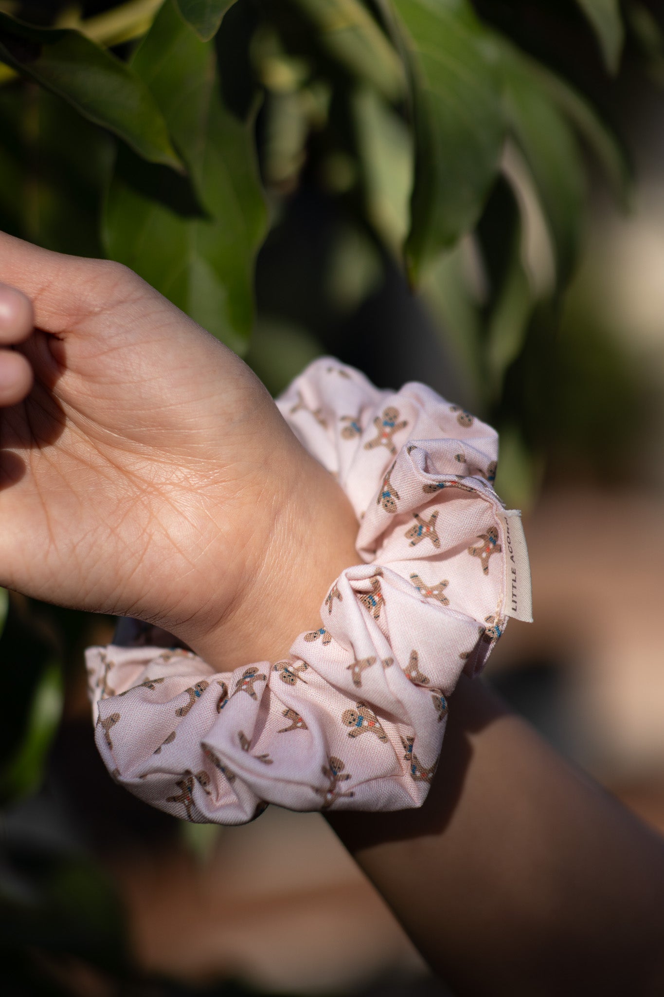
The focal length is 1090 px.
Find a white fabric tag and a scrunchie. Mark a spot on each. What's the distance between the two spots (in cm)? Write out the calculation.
White fabric tag: at (516, 568), depth ≈ 24.7 cm
Scrunchie: at (361, 637), depth ≈ 24.3 cm
Gap in the image plane ≈ 3.8 cm
Depth gap = 24.7 - 24.3 = 0.4 cm
Distance = √(gap in the image plane² + depth gap²) = √(3.8² + 0.4²) = 3.8 cm
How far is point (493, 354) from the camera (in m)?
0.36
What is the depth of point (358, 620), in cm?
24.5
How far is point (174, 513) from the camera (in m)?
0.26
